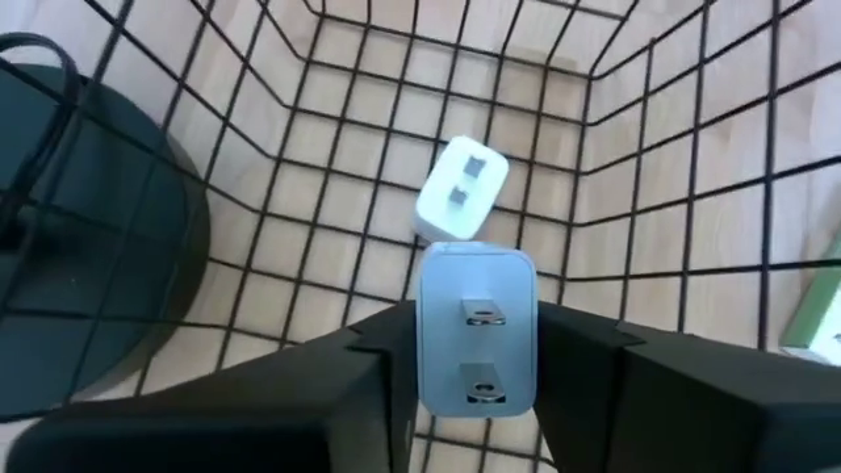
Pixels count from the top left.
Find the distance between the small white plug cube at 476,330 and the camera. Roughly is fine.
roughly 9cm
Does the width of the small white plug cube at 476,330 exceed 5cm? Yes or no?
no
